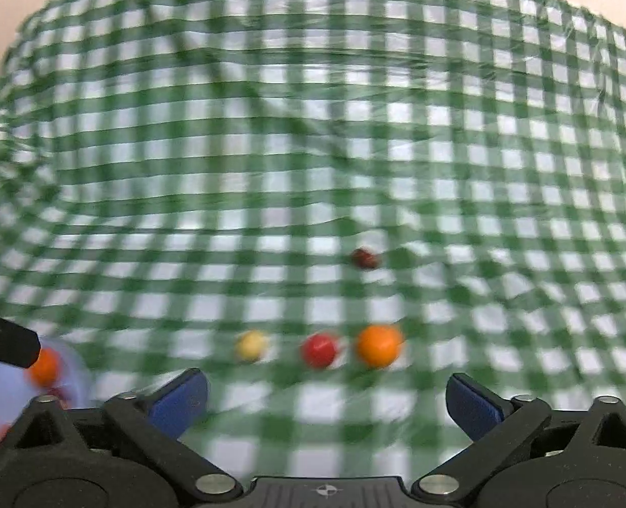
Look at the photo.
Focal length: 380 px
Q: need distance the dark brown fruit located at (364, 259) to the point at (281, 141)
A: About 223 mm
Q: When you look at this picture and think about how far things are from the camera, which would you say is nearer, the point at (336, 438) or the dark brown fruit located at (364, 259)?
A: The point at (336, 438)
Q: What depth would a depth sensor at the camera report for the point at (602, 233)?
A: About 462 mm
Q: How far does the plate located at (73, 357) lie from the point of view of this shot?
A: About 271 mm
Q: What is the distance between the camera and the point at (501, 6)?
A: About 474 mm
Q: Which one is more distant from the lens: the point at (215, 374) or the point at (224, 169)?
A: The point at (224, 169)
Q: For this image, determine the depth of the point at (281, 141).
A: About 529 mm
Q: 200 mm: is the point at (153, 100) farther than that from the camera? Yes or no?
A: Yes
